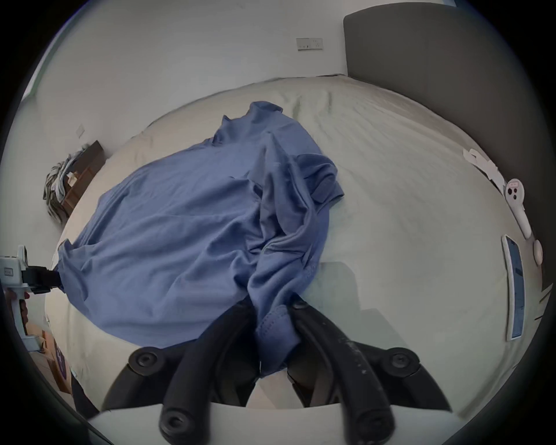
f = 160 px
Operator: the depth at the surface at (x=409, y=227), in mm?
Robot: 126mm
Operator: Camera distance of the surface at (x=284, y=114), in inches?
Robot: 12.9in
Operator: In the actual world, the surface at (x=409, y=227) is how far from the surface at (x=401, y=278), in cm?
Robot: 5.4cm
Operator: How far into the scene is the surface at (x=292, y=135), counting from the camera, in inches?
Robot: 8.7in
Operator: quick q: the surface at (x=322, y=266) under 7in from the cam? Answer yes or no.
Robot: yes
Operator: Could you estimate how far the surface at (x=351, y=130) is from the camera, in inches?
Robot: 9.6in
